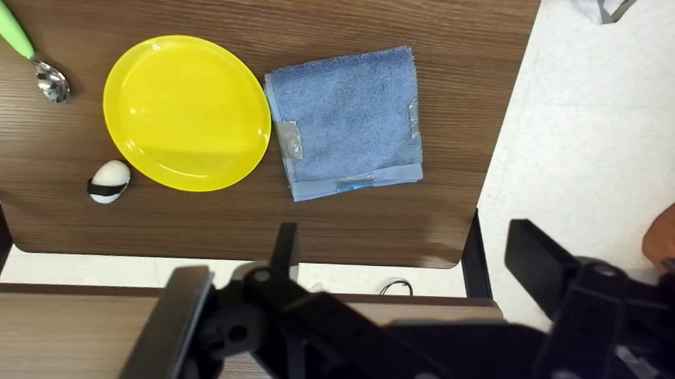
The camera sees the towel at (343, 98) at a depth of 44 cm.
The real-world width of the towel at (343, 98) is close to 16 cm.
